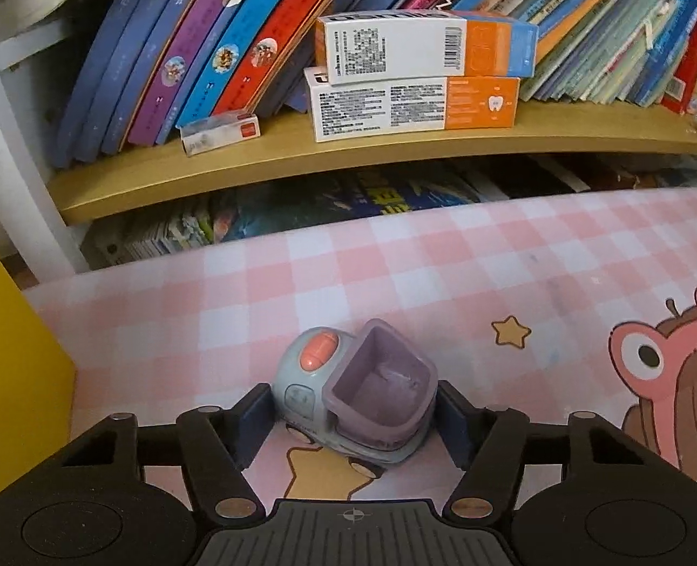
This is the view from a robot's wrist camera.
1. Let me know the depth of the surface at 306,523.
~5.7 cm
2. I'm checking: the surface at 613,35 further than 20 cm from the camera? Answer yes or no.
Yes
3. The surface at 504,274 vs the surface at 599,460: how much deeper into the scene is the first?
~13.9 cm
